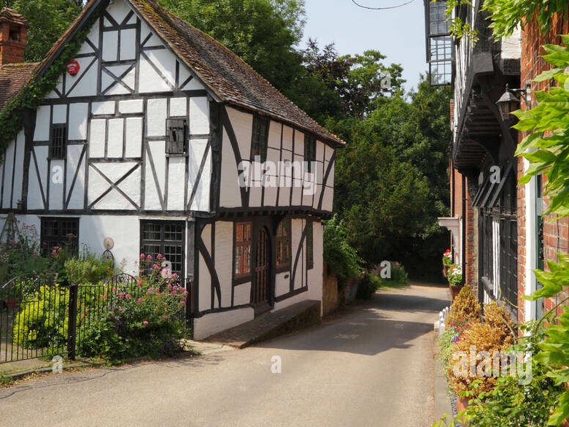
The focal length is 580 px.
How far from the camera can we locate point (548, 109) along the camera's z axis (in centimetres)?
173

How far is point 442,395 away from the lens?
9837 millimetres

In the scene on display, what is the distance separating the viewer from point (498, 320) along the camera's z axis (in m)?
6.94

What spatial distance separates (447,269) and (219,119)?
11.9m

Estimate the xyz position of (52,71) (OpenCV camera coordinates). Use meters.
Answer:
(-6.59, -4.01, 16.36)

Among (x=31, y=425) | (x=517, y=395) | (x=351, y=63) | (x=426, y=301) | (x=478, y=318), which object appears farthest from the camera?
(x=351, y=63)

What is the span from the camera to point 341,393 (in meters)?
10.1

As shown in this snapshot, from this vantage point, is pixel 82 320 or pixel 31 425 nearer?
pixel 31 425

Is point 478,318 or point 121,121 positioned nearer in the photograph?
point 478,318

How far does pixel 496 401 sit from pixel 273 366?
7.45 meters

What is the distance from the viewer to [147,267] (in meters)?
14.7

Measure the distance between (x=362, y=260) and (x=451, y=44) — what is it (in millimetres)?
20326

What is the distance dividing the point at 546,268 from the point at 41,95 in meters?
15.2

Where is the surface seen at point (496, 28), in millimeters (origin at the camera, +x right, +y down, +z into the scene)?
(1297, -1135, 3570)

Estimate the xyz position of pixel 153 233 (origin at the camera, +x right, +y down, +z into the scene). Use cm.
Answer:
(-342, 53, 1514)

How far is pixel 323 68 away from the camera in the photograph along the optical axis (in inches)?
1610

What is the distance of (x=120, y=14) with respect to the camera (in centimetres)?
1567

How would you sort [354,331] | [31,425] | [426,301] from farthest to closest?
[426,301] > [354,331] > [31,425]

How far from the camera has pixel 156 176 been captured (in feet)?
49.5

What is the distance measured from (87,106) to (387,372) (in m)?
10.7

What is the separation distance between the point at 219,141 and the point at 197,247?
2.69 meters

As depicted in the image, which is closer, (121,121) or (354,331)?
(121,121)

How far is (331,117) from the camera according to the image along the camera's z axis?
37469mm
